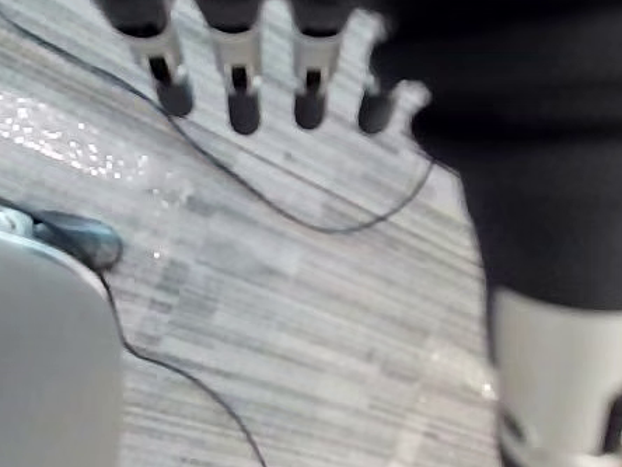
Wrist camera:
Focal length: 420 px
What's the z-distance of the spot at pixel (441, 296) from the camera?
It's about 77.9 cm away.

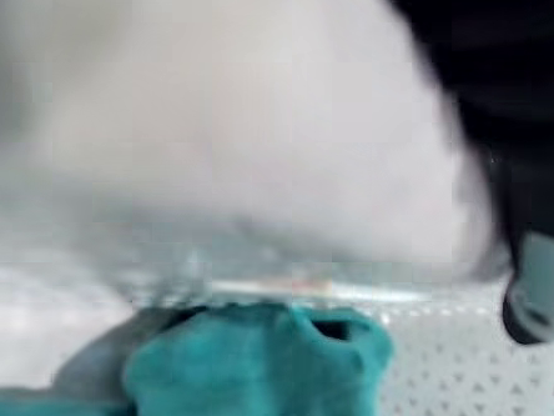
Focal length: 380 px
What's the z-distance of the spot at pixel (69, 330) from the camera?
It's about 11.5 cm away.

